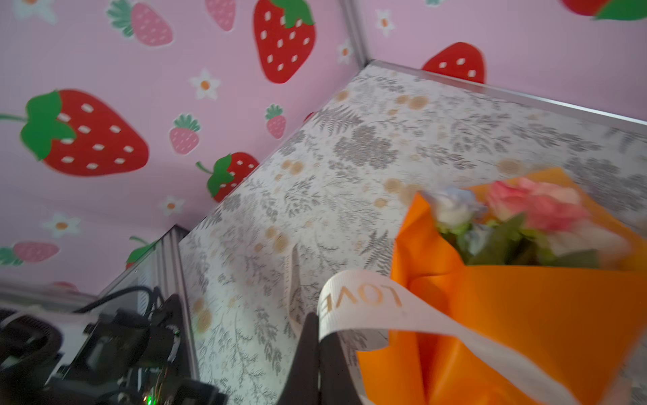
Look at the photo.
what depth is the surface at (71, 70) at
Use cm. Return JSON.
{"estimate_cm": 40.7}

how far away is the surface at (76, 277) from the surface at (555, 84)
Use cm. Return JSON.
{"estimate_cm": 110.1}

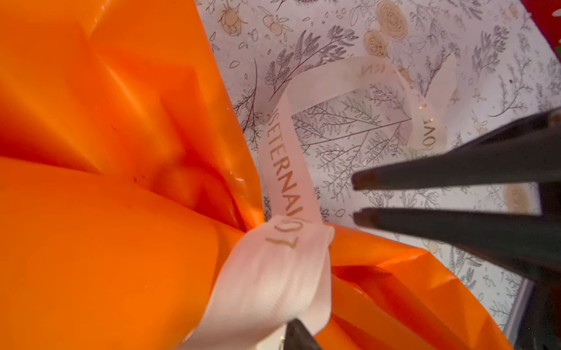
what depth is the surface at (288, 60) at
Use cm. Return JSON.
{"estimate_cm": 25.2}

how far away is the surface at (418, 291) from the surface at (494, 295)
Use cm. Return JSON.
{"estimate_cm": 17.2}

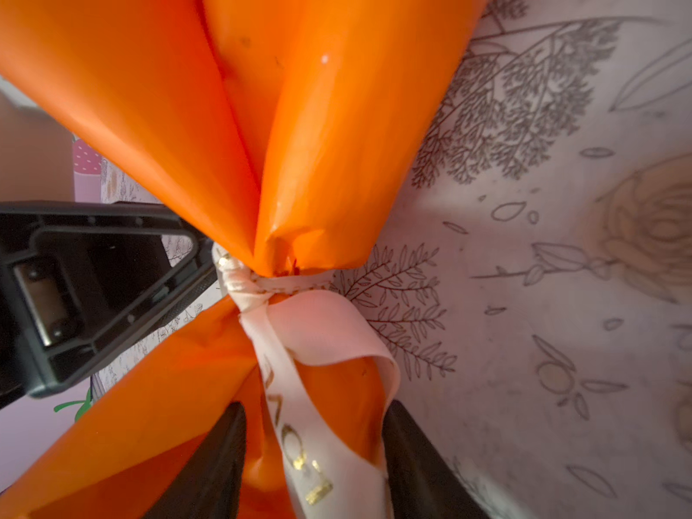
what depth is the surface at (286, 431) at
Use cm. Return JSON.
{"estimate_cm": 7.4}

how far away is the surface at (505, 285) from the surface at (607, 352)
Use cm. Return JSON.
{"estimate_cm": 2.6}

